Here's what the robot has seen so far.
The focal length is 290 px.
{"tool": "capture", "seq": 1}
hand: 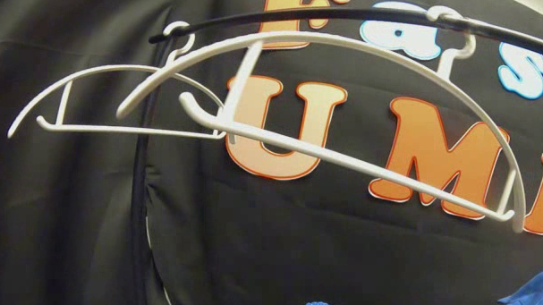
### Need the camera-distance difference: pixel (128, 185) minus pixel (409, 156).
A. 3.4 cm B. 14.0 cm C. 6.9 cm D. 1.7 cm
B. 14.0 cm

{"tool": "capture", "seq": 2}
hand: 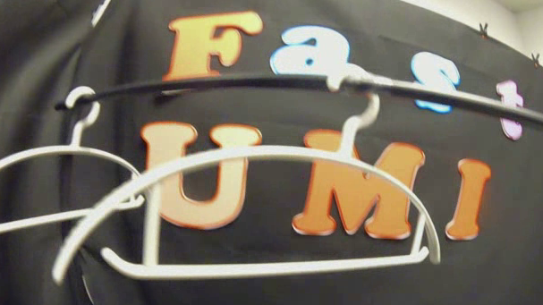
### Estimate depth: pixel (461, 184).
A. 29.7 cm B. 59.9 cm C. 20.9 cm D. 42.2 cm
B. 59.9 cm

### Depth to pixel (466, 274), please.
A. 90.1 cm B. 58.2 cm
B. 58.2 cm

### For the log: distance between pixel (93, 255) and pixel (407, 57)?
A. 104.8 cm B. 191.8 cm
A. 104.8 cm

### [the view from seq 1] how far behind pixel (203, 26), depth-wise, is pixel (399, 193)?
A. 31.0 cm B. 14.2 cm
A. 31.0 cm

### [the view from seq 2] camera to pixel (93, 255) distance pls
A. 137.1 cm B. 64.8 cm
B. 64.8 cm

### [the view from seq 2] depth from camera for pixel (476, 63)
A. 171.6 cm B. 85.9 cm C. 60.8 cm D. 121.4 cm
C. 60.8 cm

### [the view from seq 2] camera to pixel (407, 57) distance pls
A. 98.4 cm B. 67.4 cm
B. 67.4 cm

